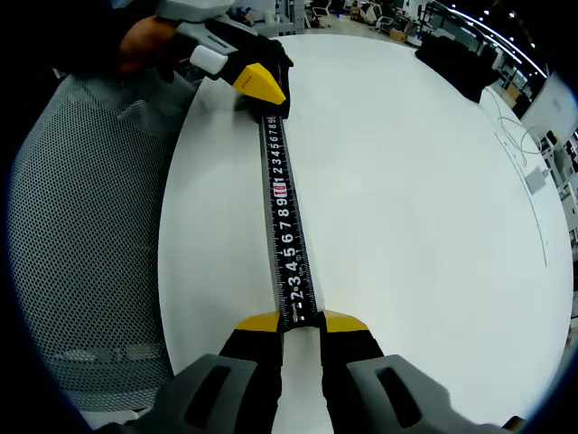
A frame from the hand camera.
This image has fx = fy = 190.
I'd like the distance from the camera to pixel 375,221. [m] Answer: roughly 0.148 m
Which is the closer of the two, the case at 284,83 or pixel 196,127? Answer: the case at 284,83
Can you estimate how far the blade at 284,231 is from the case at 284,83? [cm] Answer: roughly 14.3 cm
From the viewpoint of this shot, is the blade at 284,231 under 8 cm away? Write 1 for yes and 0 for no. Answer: 0
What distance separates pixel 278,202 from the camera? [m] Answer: roughly 0.142 m
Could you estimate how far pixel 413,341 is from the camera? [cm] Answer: roughly 11.1 cm
